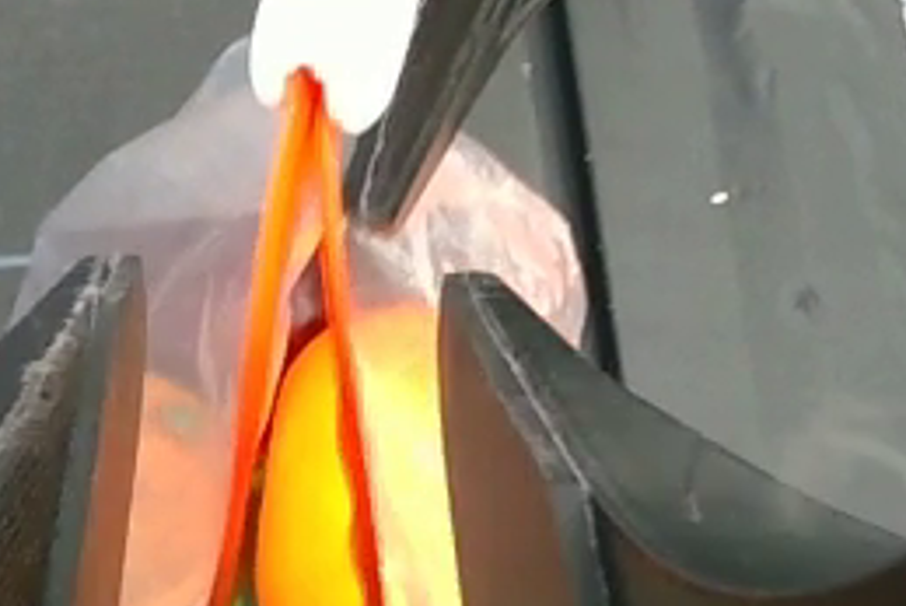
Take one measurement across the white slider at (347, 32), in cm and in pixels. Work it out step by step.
Physical size ≈ 1.5 cm
Edge pixels: (256, 9), (406, 47)
Size in pixels = √((406 − 256)² + (47 − 9)²) = 155 px
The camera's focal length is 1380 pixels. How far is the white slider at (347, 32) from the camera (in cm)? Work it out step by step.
Distance from the camera = focal length × physical size ÷ size in pixels = 1380 × 1.5 ÷ 155 = 13.4 cm
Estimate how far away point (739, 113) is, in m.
0.413
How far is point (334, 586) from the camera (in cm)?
24.3
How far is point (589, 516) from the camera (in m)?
0.080
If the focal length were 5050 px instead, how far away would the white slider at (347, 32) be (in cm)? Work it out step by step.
Distance from the camera = focal length × physical size ÷ size in pixels = 5050 × 1.5 ÷ 155 = 48.9 cm
